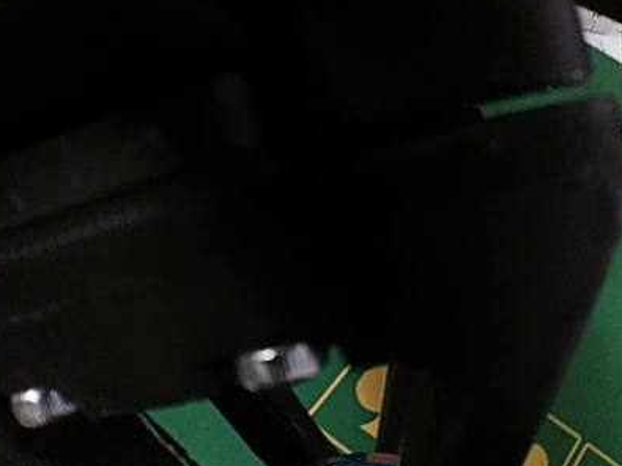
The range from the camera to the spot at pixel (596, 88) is 10.0 inches.
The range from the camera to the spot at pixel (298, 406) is 3.8 inches.
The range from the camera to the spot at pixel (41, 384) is 1.6 inches.
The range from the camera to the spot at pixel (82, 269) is 1.3 inches.
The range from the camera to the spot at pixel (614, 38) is 11.3 inches.
